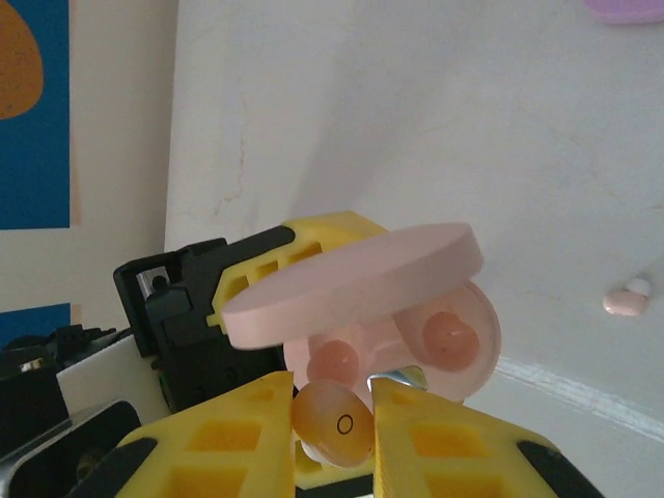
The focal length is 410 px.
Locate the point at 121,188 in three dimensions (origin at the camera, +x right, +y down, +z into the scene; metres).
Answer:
(-0.342, -0.100, 0.666)

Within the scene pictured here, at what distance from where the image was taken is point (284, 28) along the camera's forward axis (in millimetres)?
452

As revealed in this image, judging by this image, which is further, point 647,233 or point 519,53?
point 519,53

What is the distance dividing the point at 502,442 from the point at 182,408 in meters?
0.122

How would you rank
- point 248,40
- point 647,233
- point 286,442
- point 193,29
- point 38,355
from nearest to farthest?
1. point 286,442
2. point 38,355
3. point 647,233
4. point 248,40
5. point 193,29

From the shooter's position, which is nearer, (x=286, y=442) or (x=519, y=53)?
(x=286, y=442)

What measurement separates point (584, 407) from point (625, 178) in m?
0.155

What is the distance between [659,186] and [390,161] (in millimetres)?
196

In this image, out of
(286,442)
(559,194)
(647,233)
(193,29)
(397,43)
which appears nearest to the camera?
(286,442)

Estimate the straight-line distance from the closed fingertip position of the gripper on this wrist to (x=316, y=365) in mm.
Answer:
13

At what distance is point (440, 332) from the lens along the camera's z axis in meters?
0.107

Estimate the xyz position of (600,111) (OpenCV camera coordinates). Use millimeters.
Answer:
(173, -88, 259)

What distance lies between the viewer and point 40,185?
0.584 metres

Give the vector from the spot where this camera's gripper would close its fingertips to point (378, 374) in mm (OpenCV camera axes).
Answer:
(11, -1, 12)

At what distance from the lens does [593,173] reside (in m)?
0.263

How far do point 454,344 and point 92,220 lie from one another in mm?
682

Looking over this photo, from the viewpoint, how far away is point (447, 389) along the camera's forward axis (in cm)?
10.7

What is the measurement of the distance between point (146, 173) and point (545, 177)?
62.0 cm

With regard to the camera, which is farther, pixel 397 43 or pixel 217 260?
pixel 397 43

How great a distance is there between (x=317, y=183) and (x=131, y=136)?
39.7 centimetres

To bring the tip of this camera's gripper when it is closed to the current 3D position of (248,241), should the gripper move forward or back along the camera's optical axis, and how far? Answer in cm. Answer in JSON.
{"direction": "forward", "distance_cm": 2.8}

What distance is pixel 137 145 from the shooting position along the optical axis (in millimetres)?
667

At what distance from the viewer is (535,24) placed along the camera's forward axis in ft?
0.921

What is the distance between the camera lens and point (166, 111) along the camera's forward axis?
0.687 metres

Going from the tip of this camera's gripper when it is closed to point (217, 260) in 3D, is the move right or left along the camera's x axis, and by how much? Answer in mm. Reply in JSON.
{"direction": "left", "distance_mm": 36}

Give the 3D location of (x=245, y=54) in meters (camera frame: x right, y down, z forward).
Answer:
(-0.105, -0.241, 0.503)

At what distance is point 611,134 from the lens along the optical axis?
256 mm
